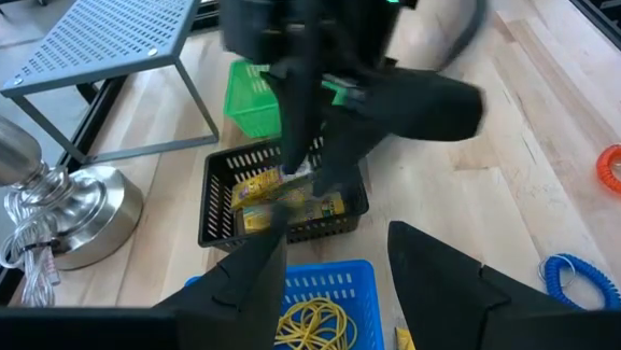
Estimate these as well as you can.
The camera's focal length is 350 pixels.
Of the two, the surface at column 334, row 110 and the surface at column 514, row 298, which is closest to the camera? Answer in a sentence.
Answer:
Depth-wise, of the surface at column 334, row 110 and the surface at column 514, row 298, the nearer is the surface at column 514, row 298.
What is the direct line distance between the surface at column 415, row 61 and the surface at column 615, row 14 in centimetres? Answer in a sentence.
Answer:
The real-world distance between the surface at column 415, row 61 and the surface at column 615, row 14 is approximately 48.4 centimetres.
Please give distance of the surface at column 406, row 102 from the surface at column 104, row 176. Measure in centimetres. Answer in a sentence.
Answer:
The surface at column 406, row 102 and the surface at column 104, row 176 sit about 38.7 centimetres from each other.
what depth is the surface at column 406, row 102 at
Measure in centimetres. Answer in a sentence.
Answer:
From where the picture was taken, the surface at column 406, row 102 is about 16.9 centimetres away.
